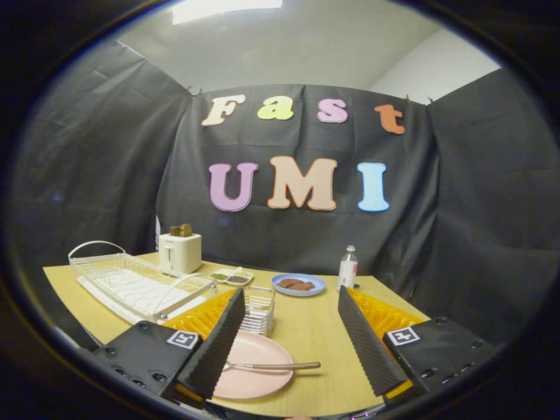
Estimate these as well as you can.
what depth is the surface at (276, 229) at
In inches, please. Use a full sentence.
The range from the camera to the surface at (276, 229) is 39.5 inches.
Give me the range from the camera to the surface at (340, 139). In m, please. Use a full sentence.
Seen from the camera, the surface at (340, 139) lies at a depth of 0.998 meters.
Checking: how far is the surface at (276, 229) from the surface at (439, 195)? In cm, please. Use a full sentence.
The estimated distance from the surface at (439, 195) to the surface at (276, 229) is 95.3 centimeters.
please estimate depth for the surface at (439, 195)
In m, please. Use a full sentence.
The distance from the camera to the surface at (439, 195) is 0.786 meters.
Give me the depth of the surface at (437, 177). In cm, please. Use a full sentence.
The surface at (437, 177) has a depth from the camera of 79.9 centimeters.
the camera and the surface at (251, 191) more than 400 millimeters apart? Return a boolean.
true
